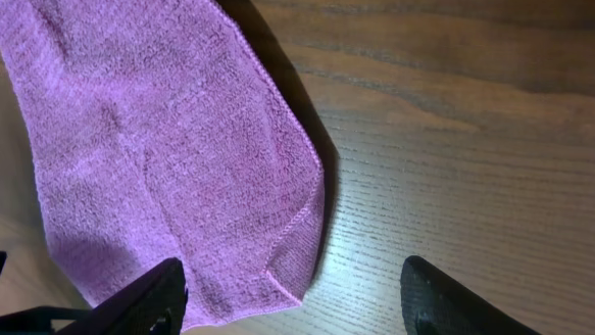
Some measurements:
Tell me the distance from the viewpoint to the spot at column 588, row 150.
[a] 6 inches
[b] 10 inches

a

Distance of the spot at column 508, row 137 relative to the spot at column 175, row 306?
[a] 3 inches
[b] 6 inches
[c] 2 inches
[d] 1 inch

b

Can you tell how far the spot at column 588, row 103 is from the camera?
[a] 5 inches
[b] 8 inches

a

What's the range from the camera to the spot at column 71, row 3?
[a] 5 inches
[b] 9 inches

b

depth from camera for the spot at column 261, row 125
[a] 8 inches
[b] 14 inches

a

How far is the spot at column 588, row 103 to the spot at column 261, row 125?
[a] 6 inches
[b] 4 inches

a

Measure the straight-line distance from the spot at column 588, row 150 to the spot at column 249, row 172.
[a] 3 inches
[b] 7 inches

b

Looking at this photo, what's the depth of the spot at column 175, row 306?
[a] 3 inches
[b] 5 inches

a

